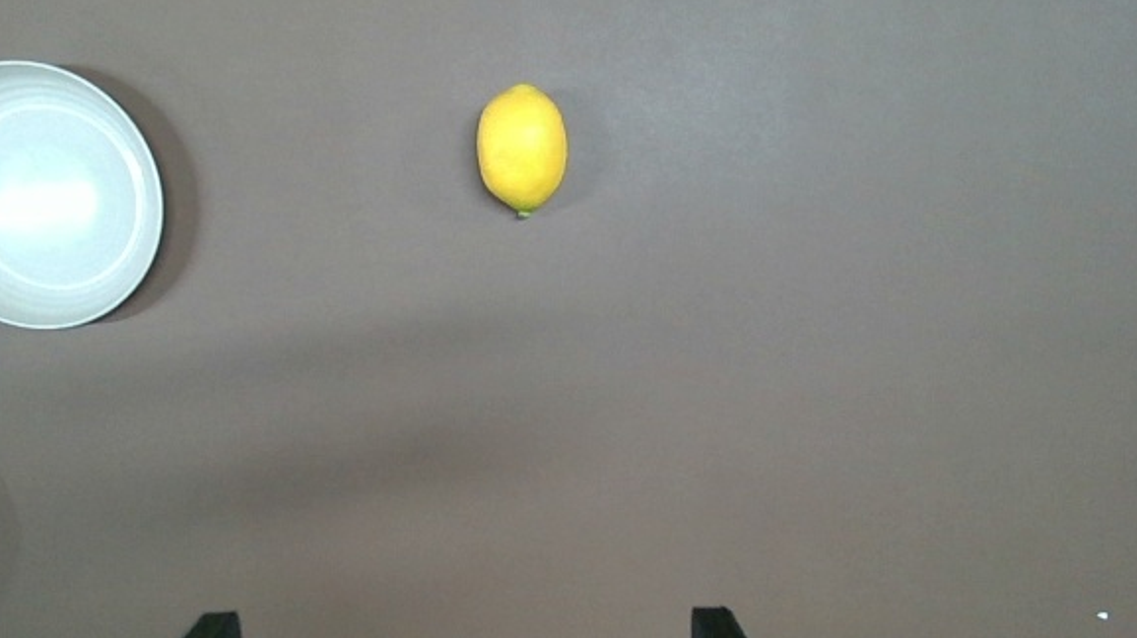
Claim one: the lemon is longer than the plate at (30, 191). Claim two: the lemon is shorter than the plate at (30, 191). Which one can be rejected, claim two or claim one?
claim one
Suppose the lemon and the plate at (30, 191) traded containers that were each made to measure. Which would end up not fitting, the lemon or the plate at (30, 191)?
the plate
